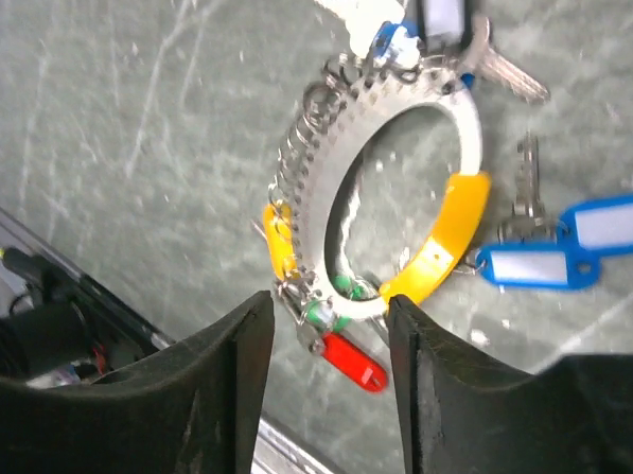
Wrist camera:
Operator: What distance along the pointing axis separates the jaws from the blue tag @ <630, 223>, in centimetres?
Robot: about 2.4 centimetres
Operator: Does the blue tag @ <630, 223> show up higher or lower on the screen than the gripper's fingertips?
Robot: higher
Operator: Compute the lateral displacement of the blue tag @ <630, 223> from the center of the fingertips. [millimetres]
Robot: 108 millimetres right
